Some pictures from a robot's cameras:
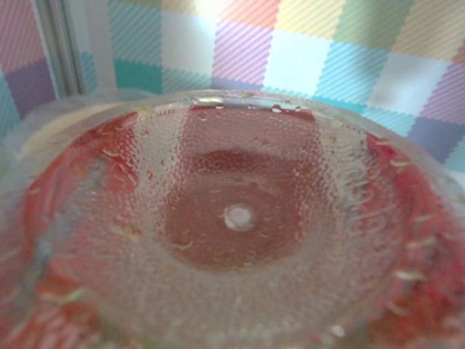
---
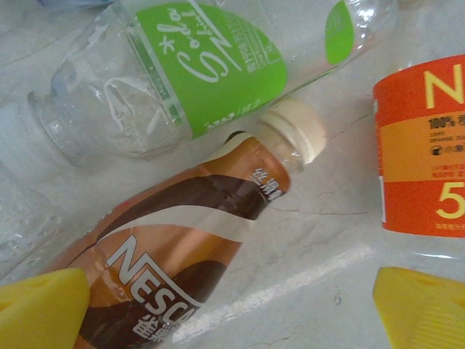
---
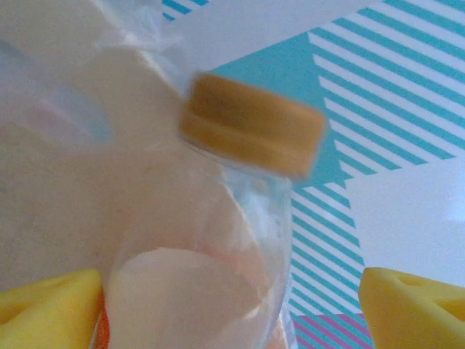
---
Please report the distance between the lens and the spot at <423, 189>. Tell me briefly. 15.5 centimeters.
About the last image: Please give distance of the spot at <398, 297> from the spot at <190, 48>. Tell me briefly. ~17.2 centimeters
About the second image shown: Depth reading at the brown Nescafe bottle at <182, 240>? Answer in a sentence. The depth is 10.3 centimeters.
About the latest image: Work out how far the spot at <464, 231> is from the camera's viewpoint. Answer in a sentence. That's 15.2 centimeters.
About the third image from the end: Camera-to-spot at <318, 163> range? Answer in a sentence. The depth is 15.0 centimeters.
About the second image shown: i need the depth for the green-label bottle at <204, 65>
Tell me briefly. Maybe 9.6 centimeters.
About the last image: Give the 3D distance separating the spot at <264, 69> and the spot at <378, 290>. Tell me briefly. Best guess: 13.2 centimeters.
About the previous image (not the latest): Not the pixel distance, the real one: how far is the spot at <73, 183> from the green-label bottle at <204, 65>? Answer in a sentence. I'd say 9.5 centimeters.
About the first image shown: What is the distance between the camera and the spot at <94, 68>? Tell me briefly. 50.7 centimeters.
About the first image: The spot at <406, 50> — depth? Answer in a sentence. The spot at <406, 50> sits about 41.4 centimeters away.
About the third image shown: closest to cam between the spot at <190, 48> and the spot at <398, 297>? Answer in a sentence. The spot at <398, 297> is in front.
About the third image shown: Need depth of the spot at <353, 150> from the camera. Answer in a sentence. I'd estimate 16.3 centimeters.
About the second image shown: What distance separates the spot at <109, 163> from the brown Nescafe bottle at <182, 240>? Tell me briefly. Best guess: 6.9 centimeters.
